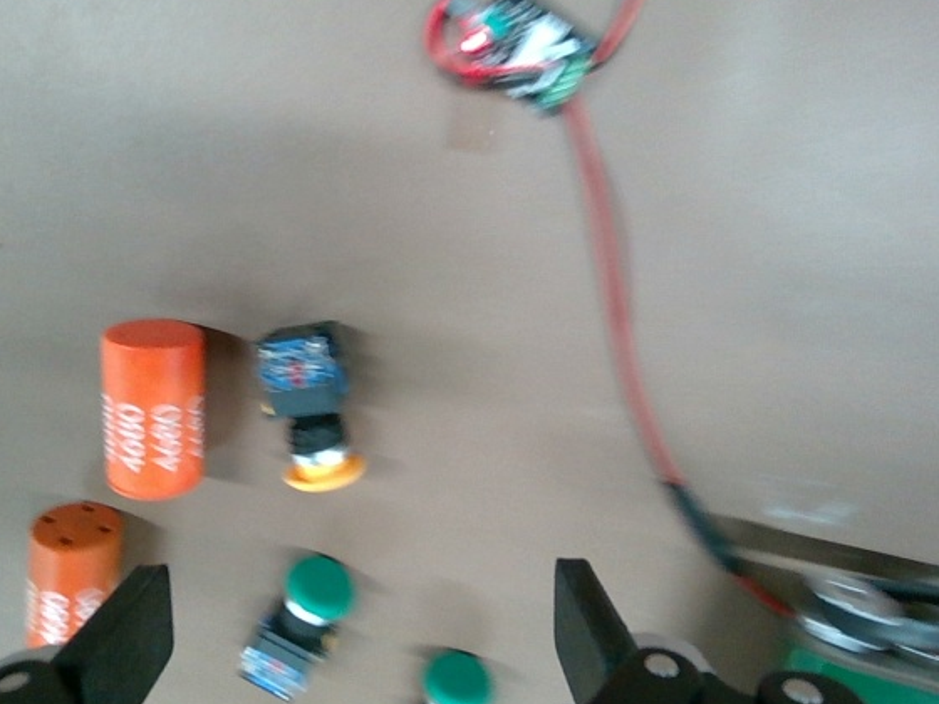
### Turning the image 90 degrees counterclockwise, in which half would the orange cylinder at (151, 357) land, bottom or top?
bottom

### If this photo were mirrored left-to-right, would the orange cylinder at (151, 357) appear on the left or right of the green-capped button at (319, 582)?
right

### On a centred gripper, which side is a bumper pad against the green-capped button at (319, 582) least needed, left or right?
right

